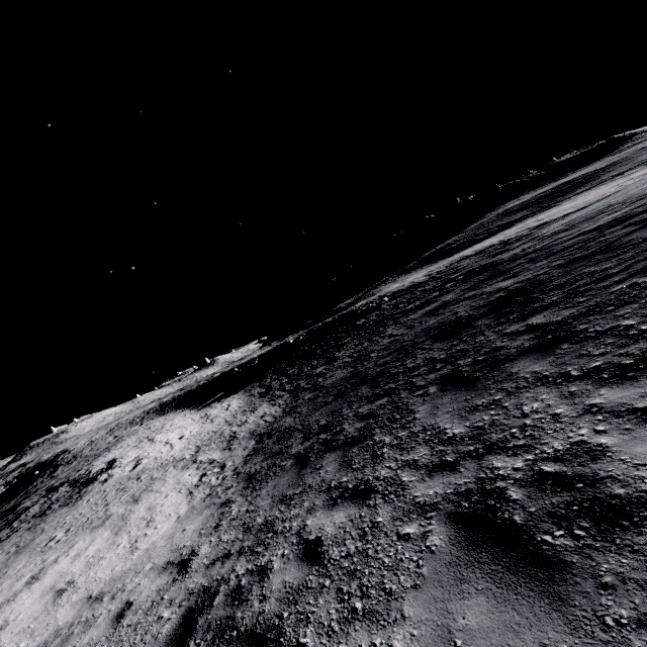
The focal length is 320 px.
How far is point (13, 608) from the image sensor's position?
768 centimetres

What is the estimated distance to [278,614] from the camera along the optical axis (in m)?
3.45

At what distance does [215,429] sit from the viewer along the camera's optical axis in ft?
65.5

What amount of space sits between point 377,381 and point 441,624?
26.8ft

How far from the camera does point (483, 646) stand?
6.70 ft

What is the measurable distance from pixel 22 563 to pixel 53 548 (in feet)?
2.60

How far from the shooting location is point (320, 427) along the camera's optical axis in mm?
9766

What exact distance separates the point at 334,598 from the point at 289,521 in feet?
7.93

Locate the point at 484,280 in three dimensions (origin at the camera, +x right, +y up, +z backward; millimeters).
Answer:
(7348, 1958, -14742)

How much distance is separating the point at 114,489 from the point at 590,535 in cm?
1793

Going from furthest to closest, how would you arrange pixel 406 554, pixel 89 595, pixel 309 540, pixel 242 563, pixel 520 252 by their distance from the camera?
pixel 520 252 > pixel 89 595 > pixel 242 563 > pixel 309 540 > pixel 406 554

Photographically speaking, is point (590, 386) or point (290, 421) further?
point (290, 421)

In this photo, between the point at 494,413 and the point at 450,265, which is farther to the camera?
the point at 450,265

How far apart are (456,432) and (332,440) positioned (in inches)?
152

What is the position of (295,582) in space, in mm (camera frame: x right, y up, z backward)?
(-325, -3029, -3779)

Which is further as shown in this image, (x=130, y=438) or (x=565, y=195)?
(x=565, y=195)

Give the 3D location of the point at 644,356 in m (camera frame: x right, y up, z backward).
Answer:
(3.79, -0.39, -3.82)

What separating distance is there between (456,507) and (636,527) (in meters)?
1.49

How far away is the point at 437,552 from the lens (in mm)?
2953

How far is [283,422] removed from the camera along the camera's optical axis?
44.8ft

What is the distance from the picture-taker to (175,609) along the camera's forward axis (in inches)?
190

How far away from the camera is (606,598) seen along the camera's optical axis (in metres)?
1.89

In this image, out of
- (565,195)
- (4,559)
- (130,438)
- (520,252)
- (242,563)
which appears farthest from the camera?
(565,195)
